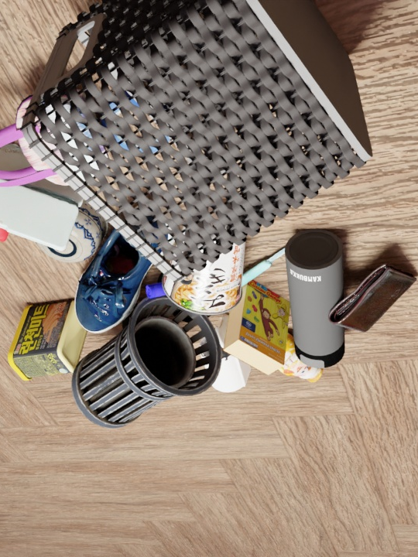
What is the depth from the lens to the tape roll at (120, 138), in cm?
93.3
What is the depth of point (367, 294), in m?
1.03
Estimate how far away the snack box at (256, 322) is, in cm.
112.2
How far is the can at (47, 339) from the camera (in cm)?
124.7
